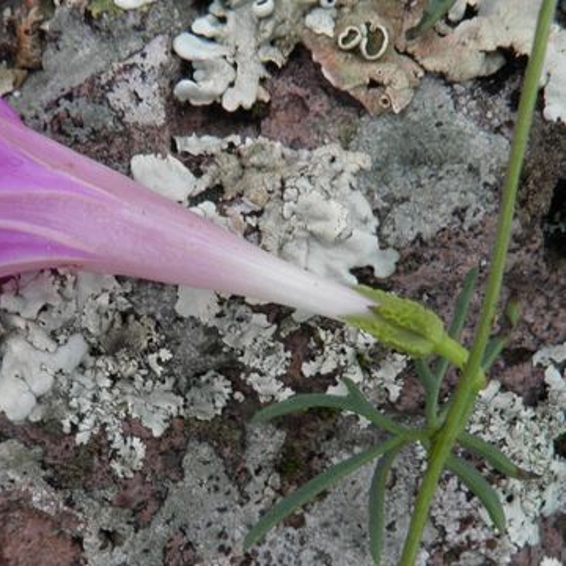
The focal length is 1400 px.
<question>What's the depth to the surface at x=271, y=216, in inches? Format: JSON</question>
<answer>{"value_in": 6.5}</answer>
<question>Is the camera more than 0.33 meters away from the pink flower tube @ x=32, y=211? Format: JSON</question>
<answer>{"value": false}</answer>
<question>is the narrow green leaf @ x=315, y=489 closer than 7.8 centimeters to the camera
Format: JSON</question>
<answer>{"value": false}</answer>
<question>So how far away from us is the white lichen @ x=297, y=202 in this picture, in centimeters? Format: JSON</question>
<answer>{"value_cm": 16.4}</answer>
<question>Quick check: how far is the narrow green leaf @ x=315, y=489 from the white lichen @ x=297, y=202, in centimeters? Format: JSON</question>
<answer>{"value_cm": 3.3}</answer>
